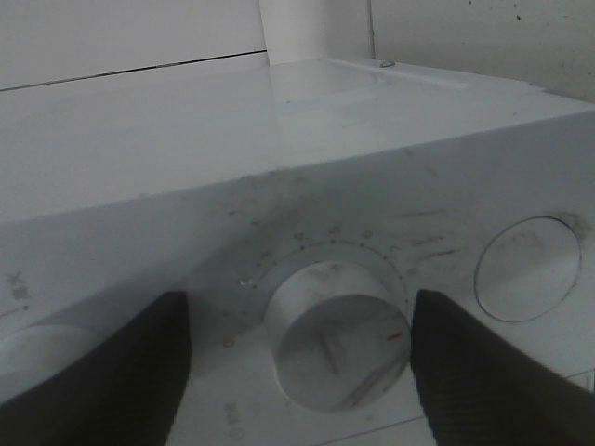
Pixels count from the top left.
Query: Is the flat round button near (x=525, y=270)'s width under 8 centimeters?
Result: Yep
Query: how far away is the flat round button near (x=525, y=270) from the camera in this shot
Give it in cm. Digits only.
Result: 14.1
